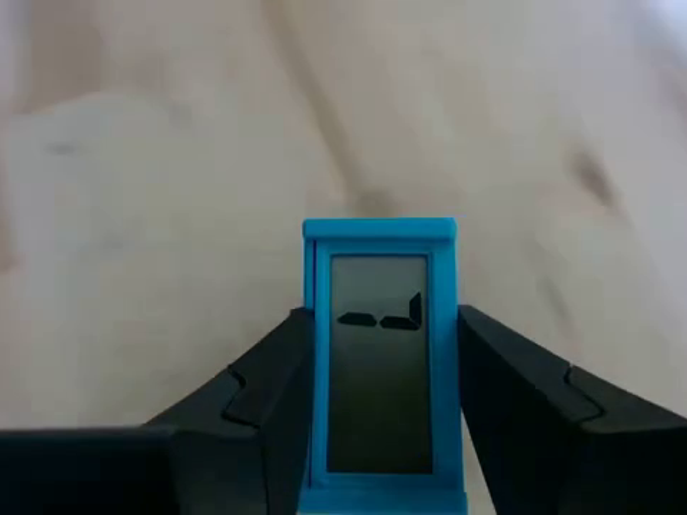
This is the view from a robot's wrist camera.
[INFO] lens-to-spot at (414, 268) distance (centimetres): 11.3
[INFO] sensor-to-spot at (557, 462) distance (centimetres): 6.2
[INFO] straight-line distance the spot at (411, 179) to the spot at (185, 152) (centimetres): 7.2
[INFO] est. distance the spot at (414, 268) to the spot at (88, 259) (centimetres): 9.9
